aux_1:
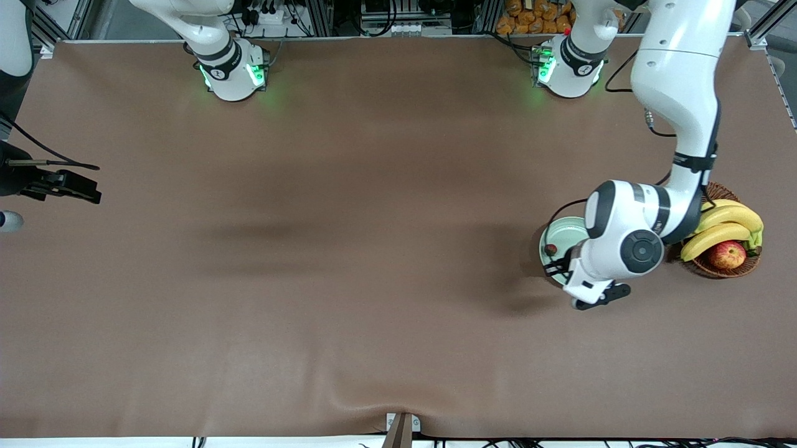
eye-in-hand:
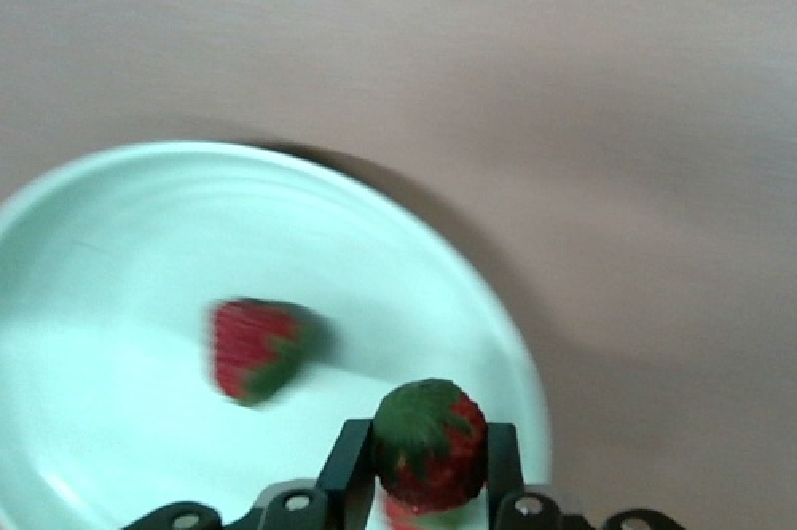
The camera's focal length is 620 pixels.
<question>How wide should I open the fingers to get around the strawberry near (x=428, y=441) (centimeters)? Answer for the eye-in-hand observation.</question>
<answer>~2.7 cm</answer>
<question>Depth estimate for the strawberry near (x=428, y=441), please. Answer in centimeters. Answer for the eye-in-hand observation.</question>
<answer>~14.0 cm</answer>
